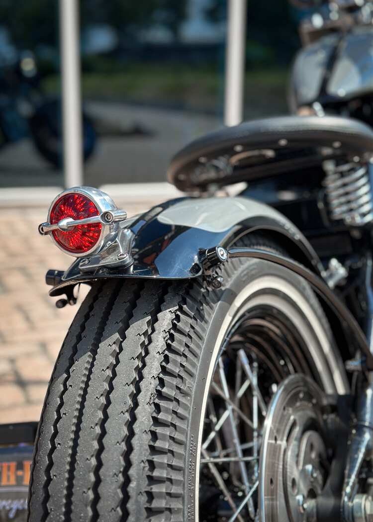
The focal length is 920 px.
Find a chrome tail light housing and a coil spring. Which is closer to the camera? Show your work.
Chrome tail light housing: at (83, 222), depth: about 99.8 cm
Coil spring: at (348, 192), depth: about 148.8 cm
Comparison: 99.8 < 148.8
Closer to the camera: chrome tail light housing
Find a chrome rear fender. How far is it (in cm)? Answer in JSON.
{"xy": [187, 238], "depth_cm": 108.8}
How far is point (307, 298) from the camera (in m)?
1.316
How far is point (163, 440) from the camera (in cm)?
99.0
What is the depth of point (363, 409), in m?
1.255
